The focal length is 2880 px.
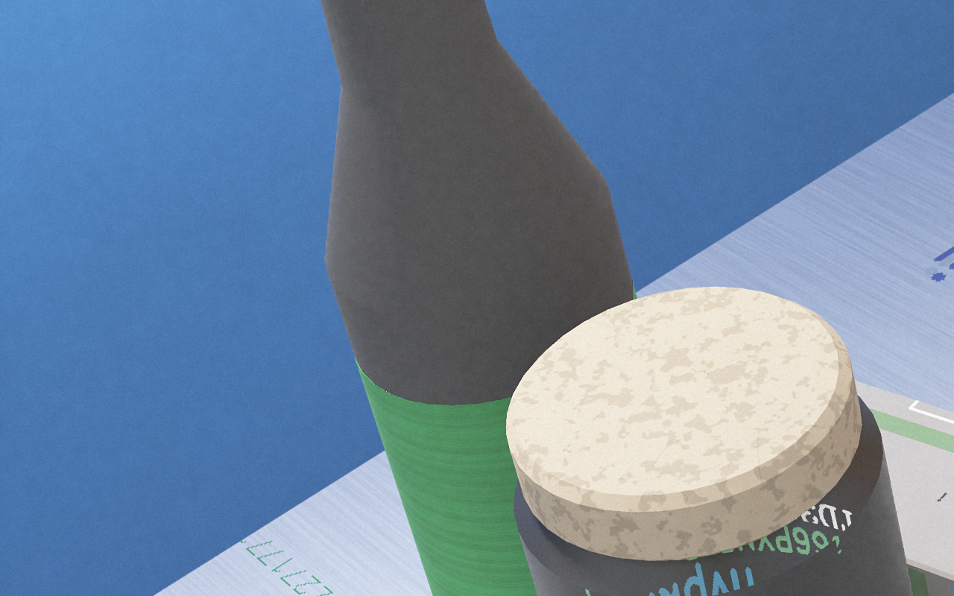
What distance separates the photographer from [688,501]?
19.21 inches

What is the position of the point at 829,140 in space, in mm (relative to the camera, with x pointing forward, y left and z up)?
(1020, -125, 56)

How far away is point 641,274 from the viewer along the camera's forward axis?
39.06 inches

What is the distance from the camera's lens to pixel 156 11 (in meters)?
0.842

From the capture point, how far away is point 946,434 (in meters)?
0.662

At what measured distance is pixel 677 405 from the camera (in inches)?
19.98

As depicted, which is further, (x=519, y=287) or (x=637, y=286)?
(x=637, y=286)

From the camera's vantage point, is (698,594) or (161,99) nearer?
(698,594)

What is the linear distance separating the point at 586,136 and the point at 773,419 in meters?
0.463

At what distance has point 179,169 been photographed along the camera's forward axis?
867mm

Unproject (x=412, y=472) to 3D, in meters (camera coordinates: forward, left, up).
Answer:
(0.601, 0.013, -0.036)

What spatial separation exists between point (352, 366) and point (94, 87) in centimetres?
14.5

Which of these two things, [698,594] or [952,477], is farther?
[952,477]

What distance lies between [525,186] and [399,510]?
0.198m

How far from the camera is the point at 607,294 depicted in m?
0.581

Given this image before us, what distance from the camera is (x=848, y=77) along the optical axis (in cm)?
101.4

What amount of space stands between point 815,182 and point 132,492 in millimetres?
240
